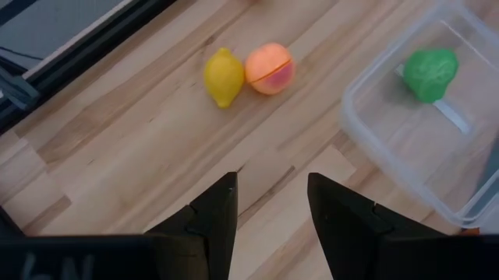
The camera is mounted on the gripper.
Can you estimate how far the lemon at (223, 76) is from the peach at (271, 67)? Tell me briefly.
4.9 centimetres
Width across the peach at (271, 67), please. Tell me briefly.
About 5.2 centimetres.
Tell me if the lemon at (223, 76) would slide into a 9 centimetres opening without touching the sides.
yes
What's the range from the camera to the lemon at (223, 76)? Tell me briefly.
Its depth is about 25.5 centimetres.
